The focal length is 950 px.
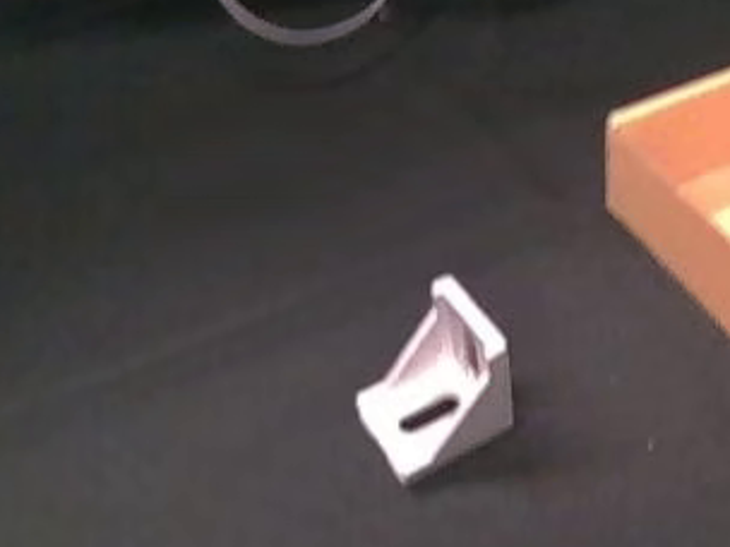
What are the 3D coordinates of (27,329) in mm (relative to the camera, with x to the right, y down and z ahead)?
(-125, 22, 369)

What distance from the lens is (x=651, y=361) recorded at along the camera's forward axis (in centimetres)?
30.7

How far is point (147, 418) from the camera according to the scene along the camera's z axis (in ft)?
1.07

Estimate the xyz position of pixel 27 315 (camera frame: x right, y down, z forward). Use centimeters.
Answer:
(-12.7, 1.7, 37.5)

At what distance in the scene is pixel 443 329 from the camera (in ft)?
0.98

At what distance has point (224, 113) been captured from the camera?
1.482ft

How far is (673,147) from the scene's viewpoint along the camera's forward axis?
13.94 inches

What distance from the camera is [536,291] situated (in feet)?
1.11

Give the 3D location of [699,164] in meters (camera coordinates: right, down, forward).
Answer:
(0.131, -0.043, 0.365)

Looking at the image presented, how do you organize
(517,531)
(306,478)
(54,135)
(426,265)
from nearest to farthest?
(517,531)
(306,478)
(426,265)
(54,135)

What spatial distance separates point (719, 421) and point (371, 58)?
0.26 metres

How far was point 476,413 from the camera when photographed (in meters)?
0.28

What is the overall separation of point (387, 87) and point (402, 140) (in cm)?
4.2

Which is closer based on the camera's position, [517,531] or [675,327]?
[517,531]

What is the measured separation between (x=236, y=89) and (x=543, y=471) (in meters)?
0.26

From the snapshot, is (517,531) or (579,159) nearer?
(517,531)

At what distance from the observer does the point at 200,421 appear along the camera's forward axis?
0.32 metres

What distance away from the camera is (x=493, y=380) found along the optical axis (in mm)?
275

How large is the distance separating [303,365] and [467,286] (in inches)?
2.60

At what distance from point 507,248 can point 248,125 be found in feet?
0.48

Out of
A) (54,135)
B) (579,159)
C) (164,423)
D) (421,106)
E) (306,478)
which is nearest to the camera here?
(306,478)

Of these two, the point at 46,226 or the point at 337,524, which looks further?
the point at 46,226

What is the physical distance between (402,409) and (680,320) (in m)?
0.10
